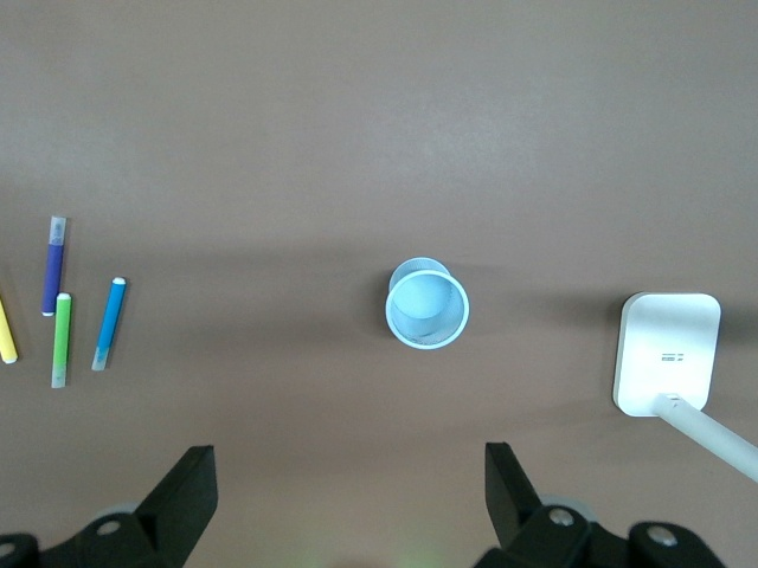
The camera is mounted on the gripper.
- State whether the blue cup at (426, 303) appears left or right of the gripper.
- Right.
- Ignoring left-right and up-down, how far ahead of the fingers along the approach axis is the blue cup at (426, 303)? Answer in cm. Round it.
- 42 centimeters.
